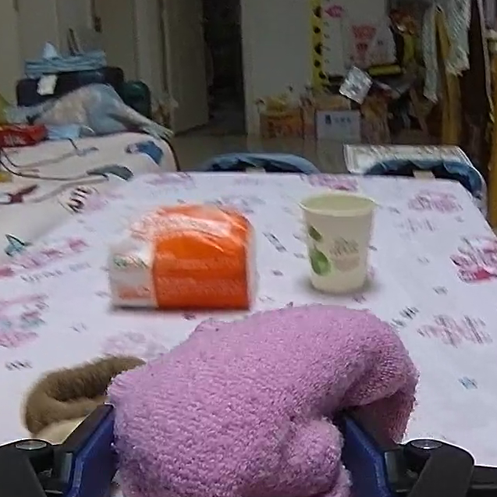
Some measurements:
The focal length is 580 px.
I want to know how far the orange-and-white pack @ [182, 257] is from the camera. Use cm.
About 37 centimeters.
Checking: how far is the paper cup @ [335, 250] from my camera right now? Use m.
About 0.39 meters.
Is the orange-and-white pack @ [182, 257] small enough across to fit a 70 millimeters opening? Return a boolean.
False
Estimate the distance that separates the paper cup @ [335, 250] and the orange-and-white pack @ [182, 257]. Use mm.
About 103 millimeters.
